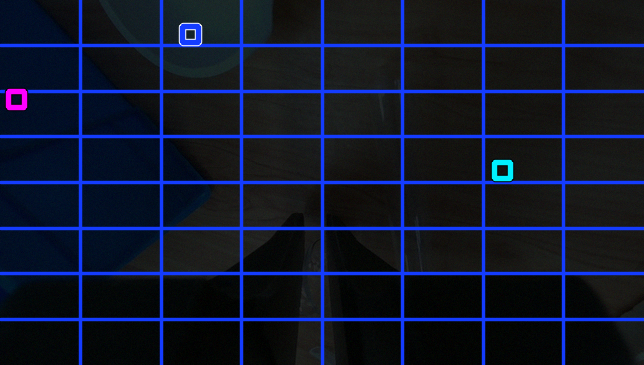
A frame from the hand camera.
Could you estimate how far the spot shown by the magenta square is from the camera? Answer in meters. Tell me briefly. Somewhere near 0.119 metres.
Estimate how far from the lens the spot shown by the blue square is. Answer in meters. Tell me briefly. About 0.109 metres.
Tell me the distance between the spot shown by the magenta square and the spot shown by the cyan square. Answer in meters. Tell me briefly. Just about 0.176 metres.
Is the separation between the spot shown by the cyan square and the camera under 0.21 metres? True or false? true
